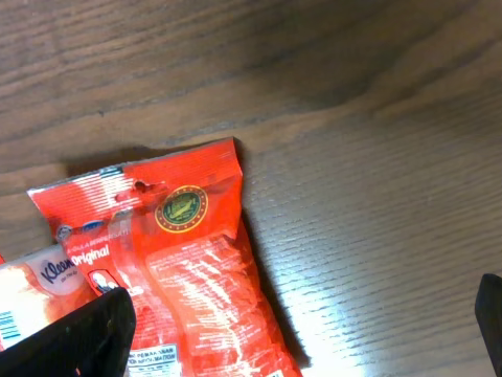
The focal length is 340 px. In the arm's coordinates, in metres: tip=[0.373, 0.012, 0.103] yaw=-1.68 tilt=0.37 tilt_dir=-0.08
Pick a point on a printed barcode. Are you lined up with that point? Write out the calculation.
Printed barcode: at (5, 324)
Where the gripper would land: (300, 233)
Gap right in the picture ≈ -0.140 m
Gap up in the picture ≈ -0.034 m
Picture right, in the arm's axes = (cos(yaw), sin(yaw)) = (cos(-1.68), sin(-1.68)) = (-0.109, -0.994)
Picture up, in the arm's axes = (-sin(yaw), cos(yaw)) = (0.994, -0.109)
Move = gap right × picture right + gap up × picture up = -0.140 × (-0.109, -0.994) + (-0.034) × (0.994, -0.109) = (-0.019, 0.143) m
New position = tip + move = (0.373, 0.012) + (-0.019, 0.143) = (0.354, 0.155) m
Length of the move = √((-0.019)² + 0.143²) = 0.144 m
Lined up (within 0.02 m)? 0.144 ≥ 0.02, so no
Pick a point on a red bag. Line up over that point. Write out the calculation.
Red bag: at (143, 216)
Where the gripper would land: (300, 233)
Gap right in the picture ≈ -0.084 m
Gap up in the picture ≈ 0.014 m
Picture right, in the arm's axes = (cos(yaw), sin(yaw)) = (cos(-1.68), sin(-1.68)) = (-0.109, -0.994)
Picture up, in the arm's axes = (-sin(yaw), cos(yaw)) = (0.994, -0.109)
Move = gap right × picture right + gap up × picture up = -0.084 × (-0.109, -0.994) + 0.014 × (0.994, -0.109) = (0.023, 0.082) m
New position = tip + move = (0.373, 0.012) + (0.023, 0.082) = (0.396, 0.094) m
Length of the move = √(0.023² + 0.082²) = 0.085 m
Already lined up (within 0.02 m)? 0.085 ≥ 0.02, so no
